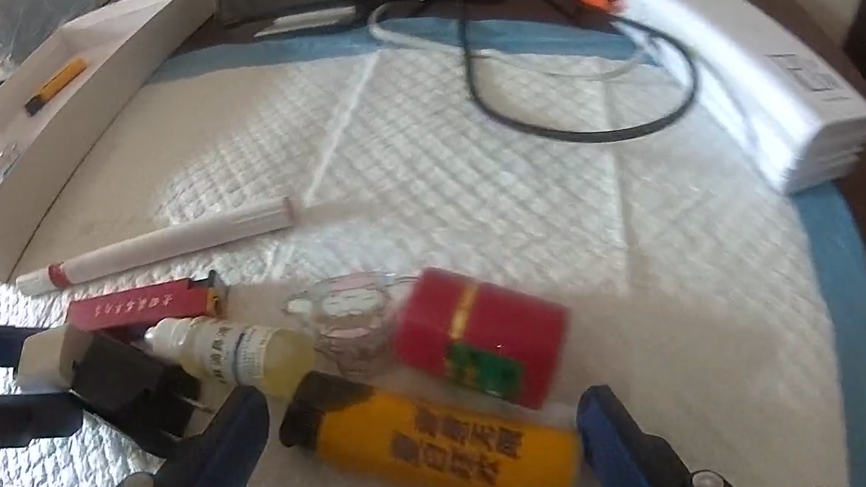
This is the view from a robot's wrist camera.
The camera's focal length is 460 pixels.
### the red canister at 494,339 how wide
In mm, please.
26 mm

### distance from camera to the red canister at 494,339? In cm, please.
10.4 cm

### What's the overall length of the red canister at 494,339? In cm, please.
3.9 cm

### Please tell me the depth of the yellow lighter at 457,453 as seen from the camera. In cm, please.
10.3 cm

